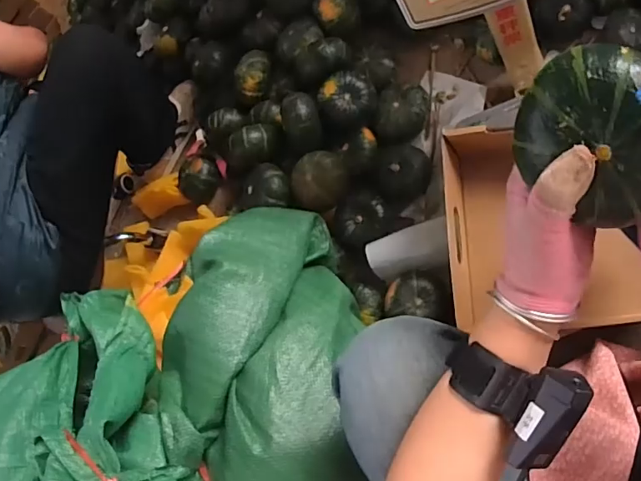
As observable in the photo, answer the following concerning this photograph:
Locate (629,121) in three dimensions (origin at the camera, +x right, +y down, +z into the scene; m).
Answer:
(0.152, -0.063, 0.219)

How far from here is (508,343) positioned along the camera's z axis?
0.975 ft

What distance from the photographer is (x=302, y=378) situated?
58.3cm

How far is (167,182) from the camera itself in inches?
40.27

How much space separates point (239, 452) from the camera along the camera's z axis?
21.19 inches

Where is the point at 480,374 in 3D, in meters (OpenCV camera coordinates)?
(0.098, 0.085, 0.302)

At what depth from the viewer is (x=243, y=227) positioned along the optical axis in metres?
0.69

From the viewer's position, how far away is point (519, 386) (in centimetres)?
29.5

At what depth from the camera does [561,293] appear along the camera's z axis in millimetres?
279

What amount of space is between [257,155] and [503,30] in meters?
0.43

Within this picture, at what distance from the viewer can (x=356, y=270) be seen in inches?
33.53

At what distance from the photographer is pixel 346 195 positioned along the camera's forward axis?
81.8 centimetres

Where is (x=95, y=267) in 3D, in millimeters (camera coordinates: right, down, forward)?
(-441, 46, 916)
